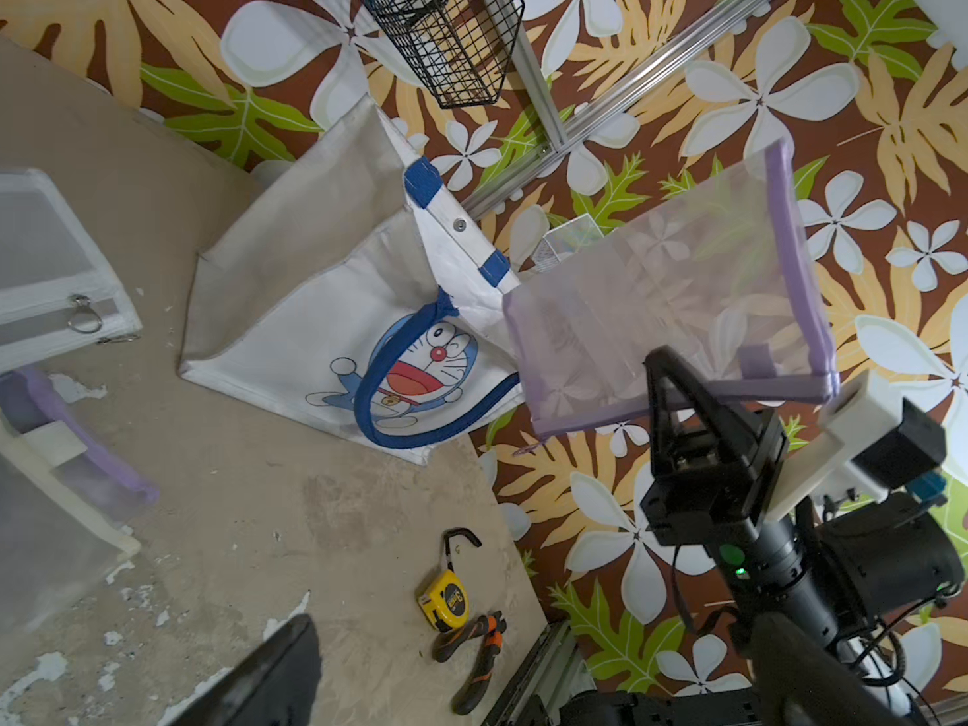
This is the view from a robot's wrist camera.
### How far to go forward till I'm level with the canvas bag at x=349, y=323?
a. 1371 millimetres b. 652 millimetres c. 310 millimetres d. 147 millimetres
c

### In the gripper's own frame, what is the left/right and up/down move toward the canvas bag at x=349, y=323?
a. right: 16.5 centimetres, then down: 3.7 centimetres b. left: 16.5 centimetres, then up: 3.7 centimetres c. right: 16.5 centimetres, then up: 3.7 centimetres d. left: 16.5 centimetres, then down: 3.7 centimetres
d

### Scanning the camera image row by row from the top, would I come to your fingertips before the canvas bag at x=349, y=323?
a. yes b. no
b

